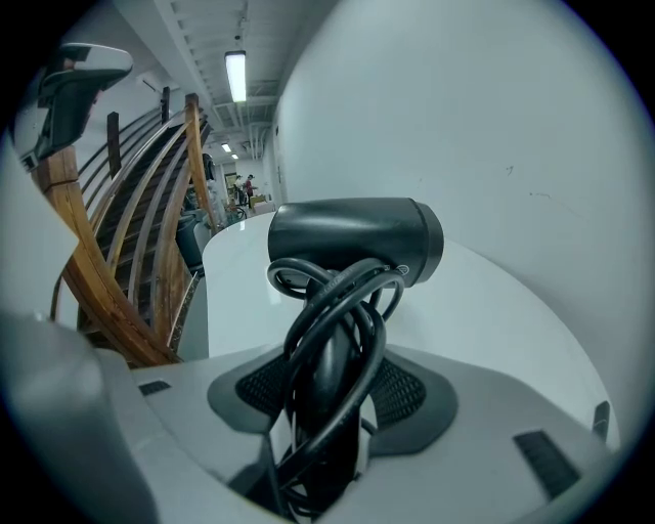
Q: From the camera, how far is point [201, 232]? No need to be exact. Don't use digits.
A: Five feet
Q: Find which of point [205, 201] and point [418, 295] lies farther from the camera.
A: Point [205, 201]
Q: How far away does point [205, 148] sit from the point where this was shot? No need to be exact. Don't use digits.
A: Eleven feet
